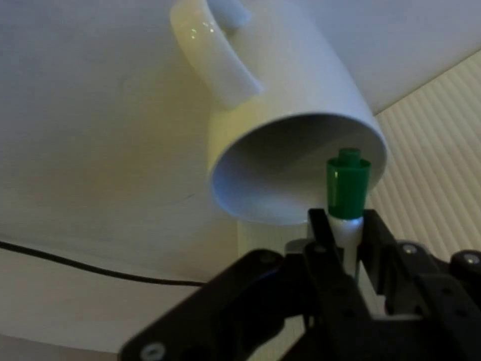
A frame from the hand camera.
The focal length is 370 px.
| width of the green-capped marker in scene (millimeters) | 17 |
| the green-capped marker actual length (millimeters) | 30 |
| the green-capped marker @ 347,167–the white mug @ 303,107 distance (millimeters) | 30 |
